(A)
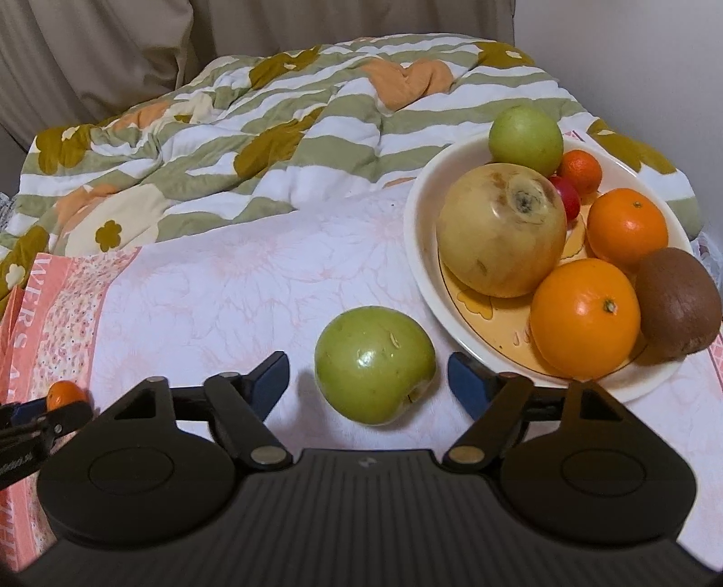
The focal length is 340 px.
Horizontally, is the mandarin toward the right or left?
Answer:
Right.
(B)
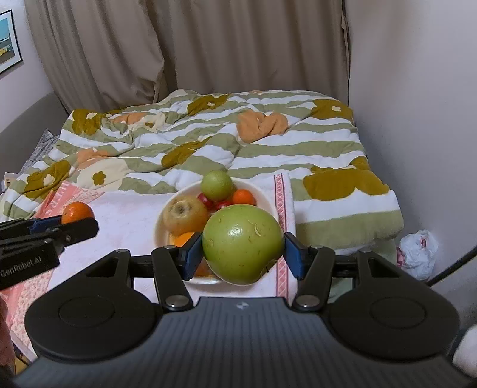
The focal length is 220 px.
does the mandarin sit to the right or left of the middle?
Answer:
Left.
